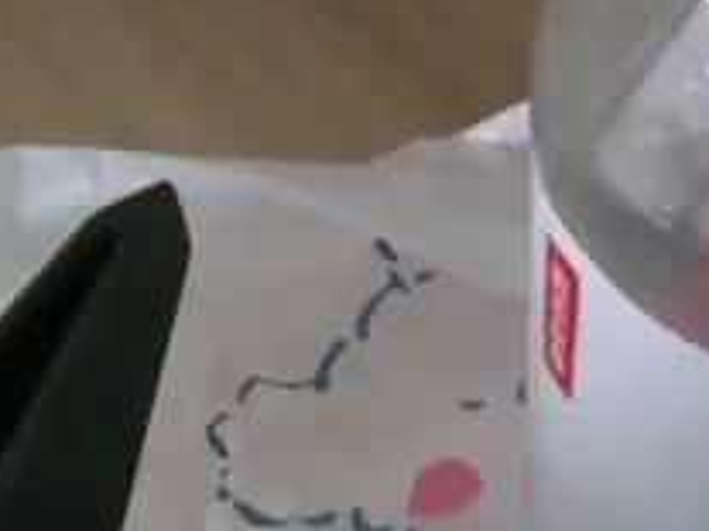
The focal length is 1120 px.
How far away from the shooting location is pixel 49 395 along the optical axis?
91mm

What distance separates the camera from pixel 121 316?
105 millimetres

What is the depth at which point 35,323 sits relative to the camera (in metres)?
0.10

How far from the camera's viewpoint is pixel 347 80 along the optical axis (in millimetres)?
295

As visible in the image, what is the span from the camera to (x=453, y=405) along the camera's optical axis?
0.17 m

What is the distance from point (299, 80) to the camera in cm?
29.7

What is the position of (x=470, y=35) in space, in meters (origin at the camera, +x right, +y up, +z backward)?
(0.032, 0.062, -0.303)

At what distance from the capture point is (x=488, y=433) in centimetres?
17.3

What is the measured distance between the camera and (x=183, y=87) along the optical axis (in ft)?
0.99

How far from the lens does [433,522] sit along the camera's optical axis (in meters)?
0.18
